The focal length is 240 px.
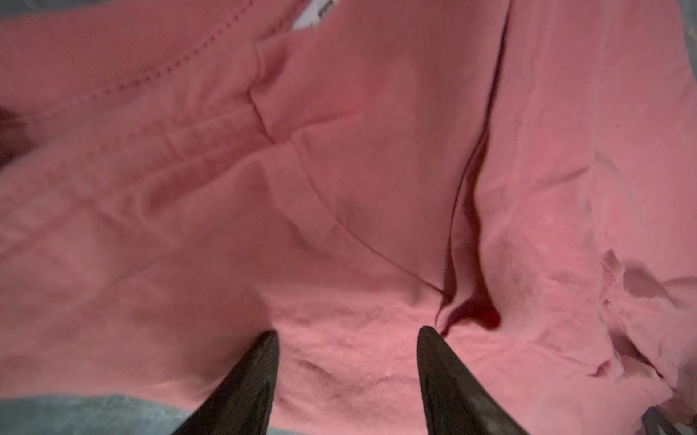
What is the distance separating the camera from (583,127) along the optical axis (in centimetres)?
10.7

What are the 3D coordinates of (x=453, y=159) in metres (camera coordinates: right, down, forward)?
(0.040, -0.017, 0.094)

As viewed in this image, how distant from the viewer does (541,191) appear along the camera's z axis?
0.348ft

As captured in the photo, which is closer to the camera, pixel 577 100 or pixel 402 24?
pixel 402 24

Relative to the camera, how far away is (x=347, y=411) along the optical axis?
11.7cm

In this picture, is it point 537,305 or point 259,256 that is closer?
point 259,256

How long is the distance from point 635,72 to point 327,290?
0.582 ft

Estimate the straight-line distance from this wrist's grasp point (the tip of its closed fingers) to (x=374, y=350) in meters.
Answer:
0.02

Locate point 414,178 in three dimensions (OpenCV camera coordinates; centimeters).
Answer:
(2.5, -1.0, 9.3)

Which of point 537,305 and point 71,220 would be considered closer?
point 71,220

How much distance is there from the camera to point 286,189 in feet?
0.27

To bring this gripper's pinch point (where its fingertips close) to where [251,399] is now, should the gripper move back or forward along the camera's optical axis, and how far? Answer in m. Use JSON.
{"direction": "back", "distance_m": 0.022}

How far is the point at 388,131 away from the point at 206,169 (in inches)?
2.36

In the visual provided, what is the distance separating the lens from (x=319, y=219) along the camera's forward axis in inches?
3.45

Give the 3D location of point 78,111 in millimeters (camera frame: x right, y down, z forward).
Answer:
(-71, -24, 64)

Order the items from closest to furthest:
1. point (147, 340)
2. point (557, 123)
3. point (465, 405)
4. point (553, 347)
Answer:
point (465, 405) → point (147, 340) → point (557, 123) → point (553, 347)

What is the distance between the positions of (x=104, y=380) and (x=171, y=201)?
6.4 centimetres

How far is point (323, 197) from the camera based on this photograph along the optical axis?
0.282ft

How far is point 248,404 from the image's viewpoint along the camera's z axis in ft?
0.23

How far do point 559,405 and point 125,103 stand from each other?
0.30m

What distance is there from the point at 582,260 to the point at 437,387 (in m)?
0.10

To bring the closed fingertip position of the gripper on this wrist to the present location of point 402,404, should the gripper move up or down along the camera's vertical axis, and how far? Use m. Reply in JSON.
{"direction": "down", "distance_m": 0.047}

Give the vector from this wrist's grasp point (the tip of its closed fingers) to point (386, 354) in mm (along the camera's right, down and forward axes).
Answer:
(18, 12, 18)

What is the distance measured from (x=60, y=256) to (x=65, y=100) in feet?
0.14

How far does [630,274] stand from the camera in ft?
0.56

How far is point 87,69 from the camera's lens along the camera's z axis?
0.06 m

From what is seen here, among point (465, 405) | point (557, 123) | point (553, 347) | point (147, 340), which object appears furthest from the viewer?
point (553, 347)
